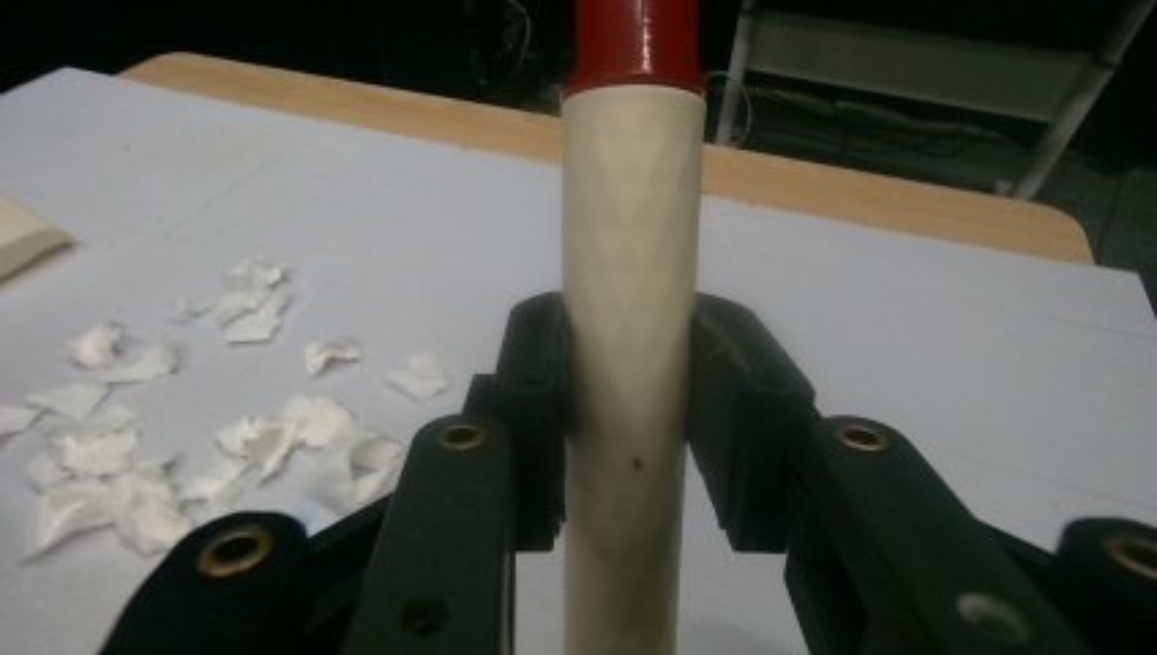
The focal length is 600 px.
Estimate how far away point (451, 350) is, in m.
0.283
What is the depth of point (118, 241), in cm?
34.4
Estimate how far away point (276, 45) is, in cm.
132.4
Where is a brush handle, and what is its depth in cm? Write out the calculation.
Position in the image: (631, 315)
Endpoints: (571, 327), (689, 327)
Size in the image = 689 - 571 = 118 px
True size: about 1.9 cm
Depth = focal length * true size / size in the image = 600 * 1.9 / 118 = 9.7 cm
